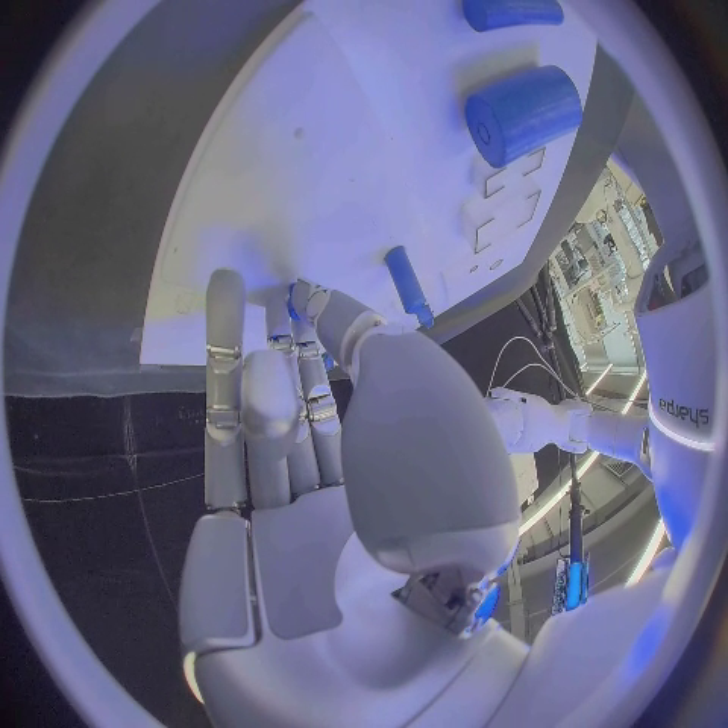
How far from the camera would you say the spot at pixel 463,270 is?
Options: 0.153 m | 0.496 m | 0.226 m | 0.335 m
0.226 m
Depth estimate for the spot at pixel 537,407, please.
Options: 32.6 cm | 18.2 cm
32.6 cm
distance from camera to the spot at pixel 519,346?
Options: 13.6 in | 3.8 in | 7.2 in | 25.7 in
25.7 in
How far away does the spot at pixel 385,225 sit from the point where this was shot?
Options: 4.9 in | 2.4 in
4.9 in
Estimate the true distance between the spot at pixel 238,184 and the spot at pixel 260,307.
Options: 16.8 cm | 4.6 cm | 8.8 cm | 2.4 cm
8.8 cm
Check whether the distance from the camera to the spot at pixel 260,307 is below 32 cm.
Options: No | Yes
Yes
